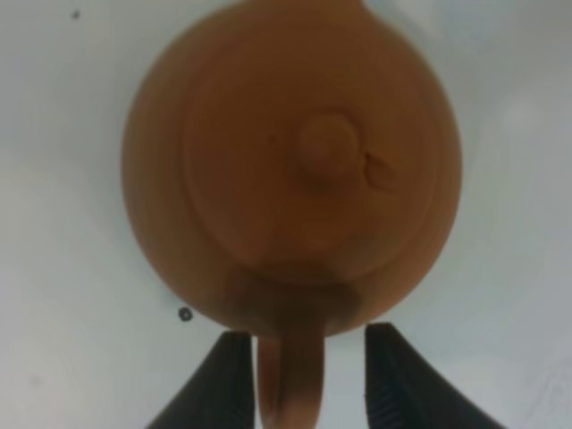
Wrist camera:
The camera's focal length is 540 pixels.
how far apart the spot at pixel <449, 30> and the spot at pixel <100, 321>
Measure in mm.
Looks like 155 millimeters.
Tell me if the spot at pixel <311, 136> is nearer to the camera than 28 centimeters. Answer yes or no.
Yes
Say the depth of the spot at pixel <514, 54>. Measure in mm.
Looks like 192 millimeters.
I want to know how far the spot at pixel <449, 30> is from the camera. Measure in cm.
18.9 centimeters.
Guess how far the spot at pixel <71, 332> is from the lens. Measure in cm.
I'd say 17.8 centimeters.
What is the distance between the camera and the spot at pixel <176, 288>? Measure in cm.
Looks like 17.9 centimeters.
